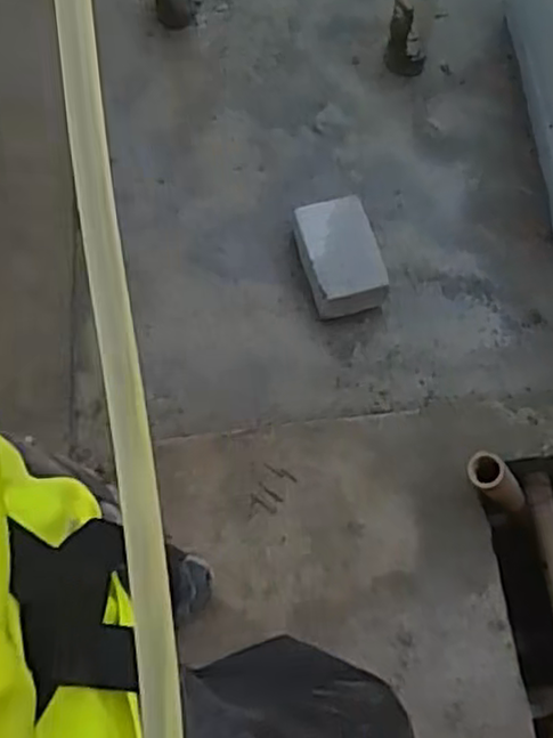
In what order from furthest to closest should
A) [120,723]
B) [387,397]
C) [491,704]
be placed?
[387,397]
[491,704]
[120,723]

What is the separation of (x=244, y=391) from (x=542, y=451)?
0.549 meters

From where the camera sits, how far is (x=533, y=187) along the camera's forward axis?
1.559 m

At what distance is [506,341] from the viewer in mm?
1471

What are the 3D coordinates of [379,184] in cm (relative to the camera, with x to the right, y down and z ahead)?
(21.9, -39.4, 156.3)

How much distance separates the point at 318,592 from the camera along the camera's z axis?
1277mm

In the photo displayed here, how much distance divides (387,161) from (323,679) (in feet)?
3.836

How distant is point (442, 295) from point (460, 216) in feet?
0.604

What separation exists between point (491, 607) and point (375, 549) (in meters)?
0.207

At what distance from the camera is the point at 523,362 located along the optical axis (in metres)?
1.456

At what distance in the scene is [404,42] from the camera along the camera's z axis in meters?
1.548

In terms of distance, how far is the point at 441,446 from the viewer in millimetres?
1348

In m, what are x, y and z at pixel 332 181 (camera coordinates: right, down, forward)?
(0.120, -0.400, 1.575)

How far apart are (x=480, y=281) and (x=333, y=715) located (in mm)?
1036

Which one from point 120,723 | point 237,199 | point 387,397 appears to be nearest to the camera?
point 120,723

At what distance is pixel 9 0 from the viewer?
160.1cm

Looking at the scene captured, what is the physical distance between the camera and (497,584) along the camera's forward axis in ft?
4.233

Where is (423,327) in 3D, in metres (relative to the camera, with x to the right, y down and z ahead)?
(0.289, -0.084, 1.470)

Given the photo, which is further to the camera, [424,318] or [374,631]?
[424,318]

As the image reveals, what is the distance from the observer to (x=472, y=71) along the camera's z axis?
1634 millimetres

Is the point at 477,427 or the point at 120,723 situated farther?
the point at 477,427

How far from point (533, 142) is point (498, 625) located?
0.994 meters

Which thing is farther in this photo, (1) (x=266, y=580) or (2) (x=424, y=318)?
(2) (x=424, y=318)
